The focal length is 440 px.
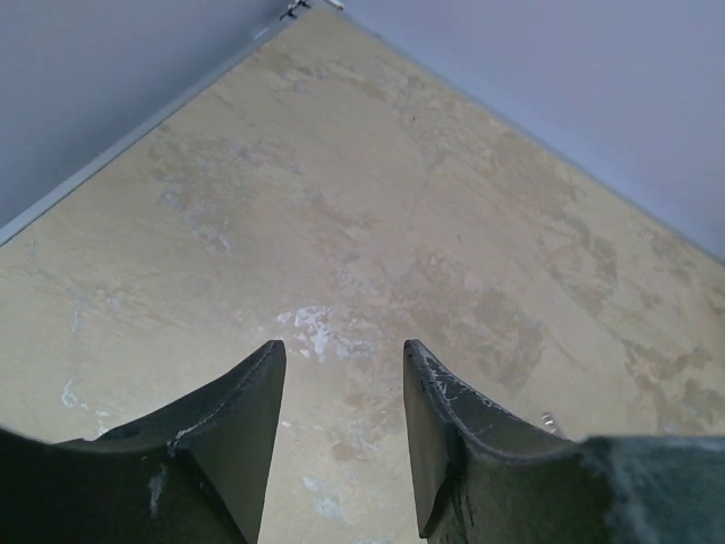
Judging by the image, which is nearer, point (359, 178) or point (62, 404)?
point (62, 404)

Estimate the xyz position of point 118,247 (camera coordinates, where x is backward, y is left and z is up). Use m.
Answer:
(-0.329, 0.188, 0.021)

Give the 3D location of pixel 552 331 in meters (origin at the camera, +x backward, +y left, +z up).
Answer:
(-0.406, -0.170, -0.051)

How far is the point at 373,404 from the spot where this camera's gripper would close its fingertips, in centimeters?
19.6

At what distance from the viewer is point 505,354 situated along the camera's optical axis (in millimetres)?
381

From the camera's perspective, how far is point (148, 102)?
0.408 metres

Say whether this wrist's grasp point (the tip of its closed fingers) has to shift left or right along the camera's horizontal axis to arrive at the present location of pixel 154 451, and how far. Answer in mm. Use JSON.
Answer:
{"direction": "left", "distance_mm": 19}

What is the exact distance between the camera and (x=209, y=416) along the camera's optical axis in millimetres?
82

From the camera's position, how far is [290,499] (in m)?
0.288

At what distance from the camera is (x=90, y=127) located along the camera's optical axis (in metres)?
0.366

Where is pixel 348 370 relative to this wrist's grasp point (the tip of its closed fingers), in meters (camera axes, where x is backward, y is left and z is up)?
(-0.189, 0.007, -0.047)

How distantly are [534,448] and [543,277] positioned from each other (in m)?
0.393

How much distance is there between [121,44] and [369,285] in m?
0.281

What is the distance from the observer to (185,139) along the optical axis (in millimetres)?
387

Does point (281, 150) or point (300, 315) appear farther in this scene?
point (281, 150)

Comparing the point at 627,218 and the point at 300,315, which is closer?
the point at 300,315

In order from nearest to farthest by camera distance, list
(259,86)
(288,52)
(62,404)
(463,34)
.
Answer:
(62,404) → (259,86) → (288,52) → (463,34)

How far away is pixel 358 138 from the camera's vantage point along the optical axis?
0.444 m

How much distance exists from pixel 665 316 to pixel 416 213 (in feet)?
0.933

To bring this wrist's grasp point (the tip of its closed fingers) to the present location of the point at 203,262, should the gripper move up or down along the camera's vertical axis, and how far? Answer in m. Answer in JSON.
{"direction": "up", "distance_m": 0.035}

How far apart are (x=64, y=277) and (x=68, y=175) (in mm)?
103

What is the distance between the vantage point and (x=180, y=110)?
1.314 feet

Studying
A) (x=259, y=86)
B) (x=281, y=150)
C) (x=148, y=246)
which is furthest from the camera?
(x=259, y=86)

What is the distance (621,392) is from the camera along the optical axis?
15.64 inches

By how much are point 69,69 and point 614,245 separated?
530 mm

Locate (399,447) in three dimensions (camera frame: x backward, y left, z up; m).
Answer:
(-0.322, -0.023, -0.125)

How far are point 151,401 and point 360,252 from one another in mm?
197
